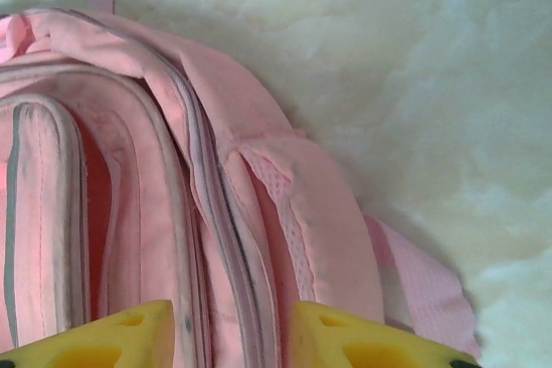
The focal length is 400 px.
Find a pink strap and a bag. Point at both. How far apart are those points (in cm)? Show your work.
Pink strap: at (443, 318), depth ≈ 16.4 cm
Bag: at (104, 167), depth ≈ 19.0 cm
Difference in the image plane ≈ 16.3 cm
Depth difference = 19.0 - 16.4 = 2.6 cm
Distance = √(difference in the image plane² + depth difference²) = √(16.3² + 2.6²) = 16.5 cm
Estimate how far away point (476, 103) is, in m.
0.164
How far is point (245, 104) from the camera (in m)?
0.174
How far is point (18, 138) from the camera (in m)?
0.197
